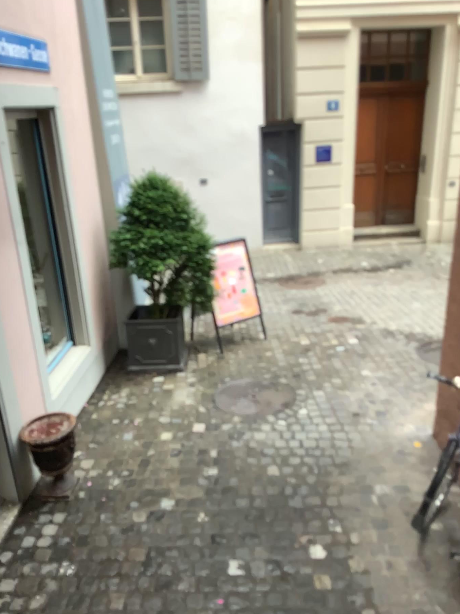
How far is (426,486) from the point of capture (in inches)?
132

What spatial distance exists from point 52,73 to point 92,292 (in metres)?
1.86

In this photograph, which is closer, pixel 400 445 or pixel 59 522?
pixel 59 522

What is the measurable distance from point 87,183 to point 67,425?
2362 mm

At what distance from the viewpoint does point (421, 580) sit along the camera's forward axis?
2.77m

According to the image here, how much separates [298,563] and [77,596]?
46.0 inches

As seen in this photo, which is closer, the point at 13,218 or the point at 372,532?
the point at 372,532

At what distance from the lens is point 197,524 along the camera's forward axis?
10.5ft

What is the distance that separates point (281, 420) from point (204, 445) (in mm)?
666

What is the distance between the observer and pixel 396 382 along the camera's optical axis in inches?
188

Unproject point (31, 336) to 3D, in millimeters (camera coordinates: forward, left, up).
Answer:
(3633, 1341, -198)

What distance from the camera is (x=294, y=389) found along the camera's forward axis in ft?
15.5

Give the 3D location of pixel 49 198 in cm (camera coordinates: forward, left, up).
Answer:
(437, 147, 89)

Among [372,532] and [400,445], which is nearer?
[372,532]

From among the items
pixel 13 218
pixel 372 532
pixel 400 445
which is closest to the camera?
pixel 372 532

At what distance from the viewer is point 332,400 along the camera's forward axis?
14.8ft

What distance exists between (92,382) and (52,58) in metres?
2.70

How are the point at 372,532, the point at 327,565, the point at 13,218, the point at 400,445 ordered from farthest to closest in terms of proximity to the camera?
the point at 400,445 → the point at 13,218 → the point at 372,532 → the point at 327,565

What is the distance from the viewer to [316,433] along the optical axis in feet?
13.3

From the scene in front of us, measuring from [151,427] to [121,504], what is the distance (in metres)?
0.88

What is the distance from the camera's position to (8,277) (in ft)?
10.8

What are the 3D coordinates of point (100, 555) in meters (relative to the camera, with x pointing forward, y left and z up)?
(3.03, 0.73, -1.39)

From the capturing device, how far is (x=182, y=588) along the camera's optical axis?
2806 mm
